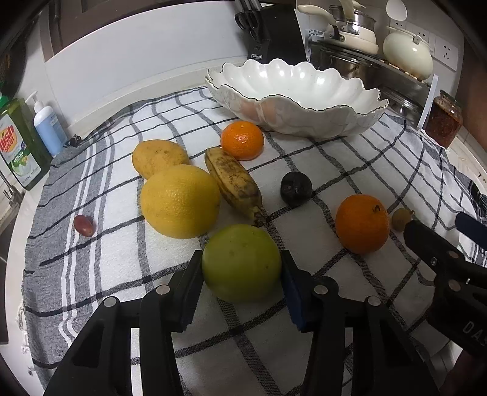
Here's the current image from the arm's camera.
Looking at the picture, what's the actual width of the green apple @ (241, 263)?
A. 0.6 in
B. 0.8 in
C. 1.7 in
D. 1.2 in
C.
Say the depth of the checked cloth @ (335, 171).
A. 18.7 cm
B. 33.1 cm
A.
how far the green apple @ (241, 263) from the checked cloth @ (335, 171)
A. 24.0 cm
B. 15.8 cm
B.
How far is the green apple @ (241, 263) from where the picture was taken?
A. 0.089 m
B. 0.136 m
A.
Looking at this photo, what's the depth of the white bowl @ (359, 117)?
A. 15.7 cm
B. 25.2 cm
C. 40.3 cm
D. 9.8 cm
A.
